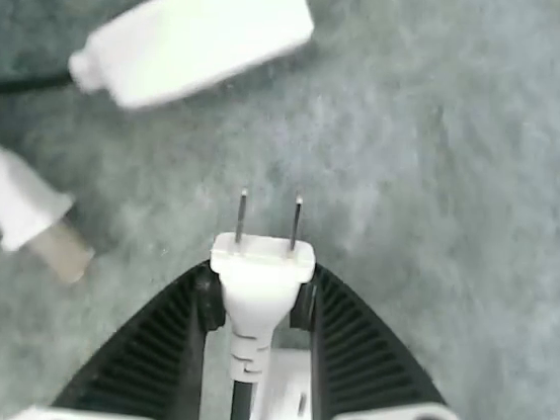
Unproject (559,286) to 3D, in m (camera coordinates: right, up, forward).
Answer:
(0.100, -0.028, 0.163)

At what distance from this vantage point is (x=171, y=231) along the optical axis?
13.9 cm

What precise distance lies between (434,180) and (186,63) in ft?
0.28

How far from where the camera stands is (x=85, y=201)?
0.437ft

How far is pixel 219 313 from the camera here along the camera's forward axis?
122 millimetres

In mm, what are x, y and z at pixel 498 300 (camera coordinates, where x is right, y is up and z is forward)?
(77, -32, 161)

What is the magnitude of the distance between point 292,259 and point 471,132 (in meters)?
0.07

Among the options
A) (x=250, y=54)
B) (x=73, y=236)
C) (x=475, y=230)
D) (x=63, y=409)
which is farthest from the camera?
(x=475, y=230)

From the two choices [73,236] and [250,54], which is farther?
[73,236]

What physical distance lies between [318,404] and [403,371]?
1.7 cm

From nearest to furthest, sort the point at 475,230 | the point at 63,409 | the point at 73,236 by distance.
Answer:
1. the point at 63,409
2. the point at 73,236
3. the point at 475,230

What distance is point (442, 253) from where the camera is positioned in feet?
0.50

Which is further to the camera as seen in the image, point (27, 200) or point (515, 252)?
point (515, 252)

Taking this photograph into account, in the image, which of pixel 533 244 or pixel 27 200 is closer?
pixel 27 200

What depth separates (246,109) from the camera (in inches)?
5.18

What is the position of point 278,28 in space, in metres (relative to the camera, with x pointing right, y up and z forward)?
(0.000, 0.040, 0.101)

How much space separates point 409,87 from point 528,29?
0.04 metres

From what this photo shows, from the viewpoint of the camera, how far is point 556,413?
0.18 metres

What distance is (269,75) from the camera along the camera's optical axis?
13.0cm

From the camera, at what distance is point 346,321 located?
0.10 metres

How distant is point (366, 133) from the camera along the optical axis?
0.14 metres

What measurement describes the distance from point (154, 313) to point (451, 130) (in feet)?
0.33

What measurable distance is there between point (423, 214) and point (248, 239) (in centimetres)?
6.1
